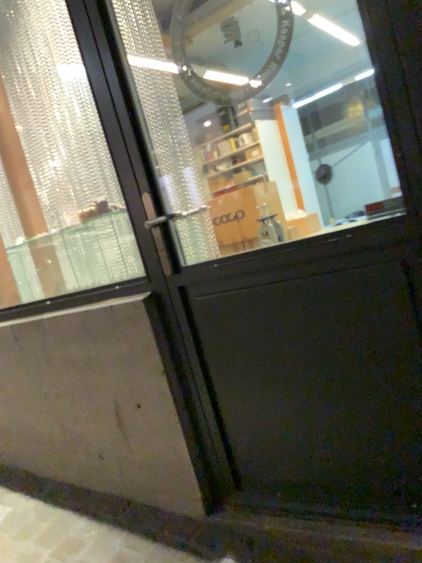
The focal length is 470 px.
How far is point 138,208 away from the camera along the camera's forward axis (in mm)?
1559

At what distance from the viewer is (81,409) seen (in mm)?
1915

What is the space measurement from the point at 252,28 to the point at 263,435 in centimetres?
124

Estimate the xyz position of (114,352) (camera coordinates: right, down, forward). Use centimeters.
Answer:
(-35, 28, 173)

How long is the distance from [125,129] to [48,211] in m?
1.24

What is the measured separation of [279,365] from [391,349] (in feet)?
1.12

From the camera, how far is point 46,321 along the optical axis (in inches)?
75.2

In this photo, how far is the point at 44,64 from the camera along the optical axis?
241 centimetres

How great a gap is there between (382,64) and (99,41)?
900mm

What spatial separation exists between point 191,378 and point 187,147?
106cm

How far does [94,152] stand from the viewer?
2438 mm

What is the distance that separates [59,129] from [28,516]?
5.90 feet

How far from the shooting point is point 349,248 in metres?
1.27

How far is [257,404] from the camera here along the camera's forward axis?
5.04ft

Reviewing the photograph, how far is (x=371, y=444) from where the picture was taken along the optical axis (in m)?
1.36

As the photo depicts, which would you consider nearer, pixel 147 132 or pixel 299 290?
pixel 299 290

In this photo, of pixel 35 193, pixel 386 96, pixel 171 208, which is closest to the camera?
pixel 386 96

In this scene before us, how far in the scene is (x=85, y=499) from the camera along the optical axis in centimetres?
192

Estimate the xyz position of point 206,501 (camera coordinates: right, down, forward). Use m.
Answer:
(-0.01, 0.82, 1.71)

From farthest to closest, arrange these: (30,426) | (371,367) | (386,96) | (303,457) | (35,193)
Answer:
(35,193)
(30,426)
(303,457)
(371,367)
(386,96)

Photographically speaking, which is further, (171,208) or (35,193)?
(35,193)

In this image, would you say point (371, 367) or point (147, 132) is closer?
point (371, 367)

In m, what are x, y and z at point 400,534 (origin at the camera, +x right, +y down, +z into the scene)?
(0.55, 0.75, 1.36)
